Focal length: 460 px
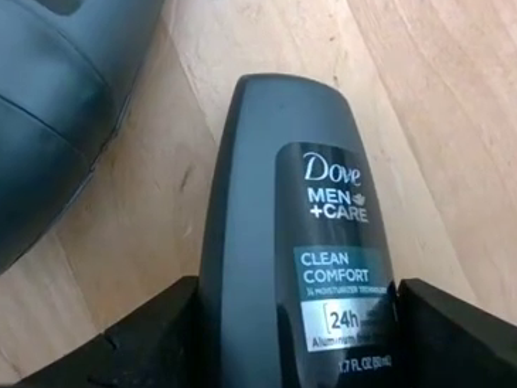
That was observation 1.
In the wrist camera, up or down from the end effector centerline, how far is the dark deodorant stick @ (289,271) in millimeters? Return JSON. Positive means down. {"down_mm": -16}
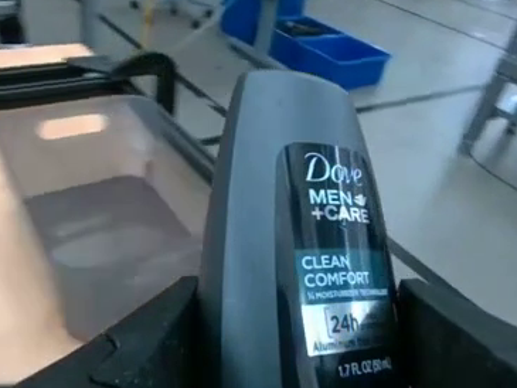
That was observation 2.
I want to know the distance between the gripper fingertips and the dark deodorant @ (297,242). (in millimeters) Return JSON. {"estimate_mm": 28}
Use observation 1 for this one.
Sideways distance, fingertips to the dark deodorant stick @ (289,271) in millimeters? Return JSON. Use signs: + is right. {"right_mm": -3}
